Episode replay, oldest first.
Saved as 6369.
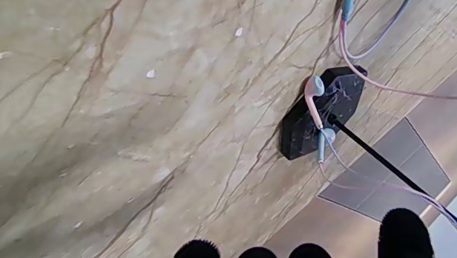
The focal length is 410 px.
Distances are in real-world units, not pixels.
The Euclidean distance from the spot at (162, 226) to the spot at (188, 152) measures 69 mm.
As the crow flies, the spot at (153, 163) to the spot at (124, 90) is 63 mm.
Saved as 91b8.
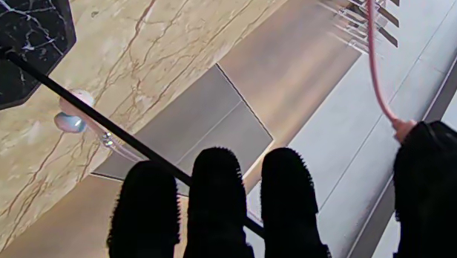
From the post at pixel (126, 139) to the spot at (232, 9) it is 298 mm.
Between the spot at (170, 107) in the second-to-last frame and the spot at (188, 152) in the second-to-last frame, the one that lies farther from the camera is the spot at (188, 152) in the second-to-last frame.
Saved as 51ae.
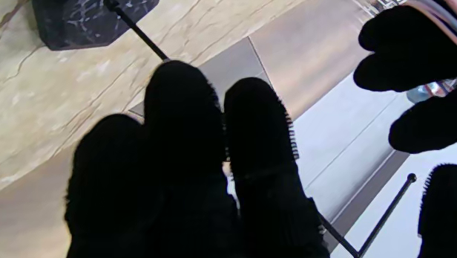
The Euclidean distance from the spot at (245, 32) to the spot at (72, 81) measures 261 mm.
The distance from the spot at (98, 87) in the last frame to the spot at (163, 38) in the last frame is 77 mm.
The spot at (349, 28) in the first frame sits 281 mm from the camera.
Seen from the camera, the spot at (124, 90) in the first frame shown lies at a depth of 187 mm.
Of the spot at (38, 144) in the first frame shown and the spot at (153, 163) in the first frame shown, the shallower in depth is the spot at (38, 144) in the first frame shown.
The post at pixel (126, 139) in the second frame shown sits 208 mm from the camera.
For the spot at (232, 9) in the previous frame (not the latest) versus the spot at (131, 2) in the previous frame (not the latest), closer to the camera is the spot at (131, 2) in the previous frame (not the latest).
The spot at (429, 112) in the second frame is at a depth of 646 mm.
